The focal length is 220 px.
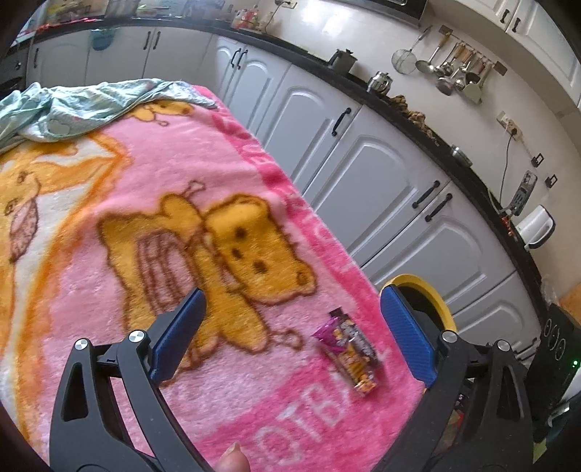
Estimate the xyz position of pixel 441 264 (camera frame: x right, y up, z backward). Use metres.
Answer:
(0.520, -0.116, -0.642)

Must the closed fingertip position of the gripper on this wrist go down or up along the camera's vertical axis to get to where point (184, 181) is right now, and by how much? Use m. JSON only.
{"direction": "up", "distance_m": 0.095}

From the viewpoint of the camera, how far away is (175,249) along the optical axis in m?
0.190

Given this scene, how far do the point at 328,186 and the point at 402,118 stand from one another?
0.398 metres

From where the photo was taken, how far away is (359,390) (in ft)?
0.562

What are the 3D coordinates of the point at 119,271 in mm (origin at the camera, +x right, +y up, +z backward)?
(-147, -35, -148)

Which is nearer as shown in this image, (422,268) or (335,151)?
(422,268)

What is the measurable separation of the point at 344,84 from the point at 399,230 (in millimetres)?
563

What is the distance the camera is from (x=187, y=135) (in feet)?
1.014

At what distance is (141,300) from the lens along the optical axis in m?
0.145

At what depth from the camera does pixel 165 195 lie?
220mm

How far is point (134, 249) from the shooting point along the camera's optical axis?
0.167m

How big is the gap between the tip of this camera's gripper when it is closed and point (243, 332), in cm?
7.6

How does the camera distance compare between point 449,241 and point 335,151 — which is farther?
point 335,151

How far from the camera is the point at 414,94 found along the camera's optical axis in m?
0.931

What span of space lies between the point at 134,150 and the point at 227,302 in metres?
0.242

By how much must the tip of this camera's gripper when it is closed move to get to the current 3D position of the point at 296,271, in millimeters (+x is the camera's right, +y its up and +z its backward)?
(6, -10, -111)

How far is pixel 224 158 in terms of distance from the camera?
0.313 m

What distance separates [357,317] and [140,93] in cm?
53.9

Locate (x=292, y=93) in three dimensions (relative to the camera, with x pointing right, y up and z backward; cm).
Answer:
(0.6, 59.3, -83.4)

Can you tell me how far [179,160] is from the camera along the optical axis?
0.266 m

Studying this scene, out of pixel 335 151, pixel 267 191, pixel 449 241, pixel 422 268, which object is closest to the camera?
pixel 267 191

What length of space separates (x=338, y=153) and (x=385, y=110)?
25.1cm

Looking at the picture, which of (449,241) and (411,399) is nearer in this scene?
(411,399)

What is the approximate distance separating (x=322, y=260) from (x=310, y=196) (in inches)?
27.54

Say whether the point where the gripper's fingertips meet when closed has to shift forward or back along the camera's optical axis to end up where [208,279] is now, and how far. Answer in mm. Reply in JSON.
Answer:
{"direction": "forward", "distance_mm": 58}

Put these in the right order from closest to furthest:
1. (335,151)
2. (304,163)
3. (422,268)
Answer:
1. (422,268)
2. (335,151)
3. (304,163)
